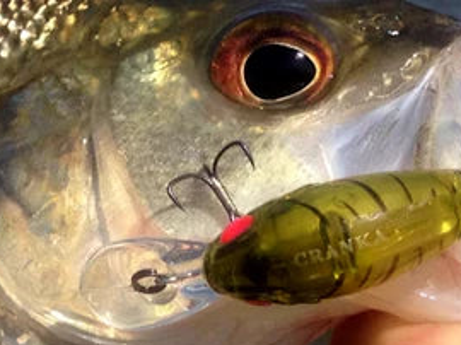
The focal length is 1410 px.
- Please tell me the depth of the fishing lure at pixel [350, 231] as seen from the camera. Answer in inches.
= 7.4
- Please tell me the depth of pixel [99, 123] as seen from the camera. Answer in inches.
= 9.2
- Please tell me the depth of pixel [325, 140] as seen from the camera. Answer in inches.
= 8.5
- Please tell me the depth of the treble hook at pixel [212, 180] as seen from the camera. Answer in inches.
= 8.6
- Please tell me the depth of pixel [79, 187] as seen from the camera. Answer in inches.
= 9.1
